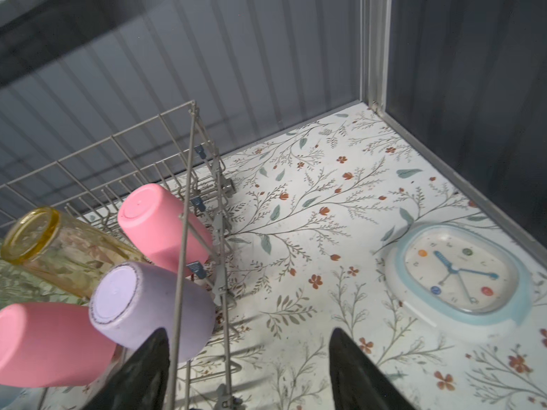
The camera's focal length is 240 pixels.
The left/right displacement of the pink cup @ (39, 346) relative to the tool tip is 19.0 cm left.
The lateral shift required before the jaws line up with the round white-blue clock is 19.8 cm right.
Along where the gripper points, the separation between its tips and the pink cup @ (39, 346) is 8.0 cm.
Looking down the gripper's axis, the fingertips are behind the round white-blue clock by 10.2 cm.
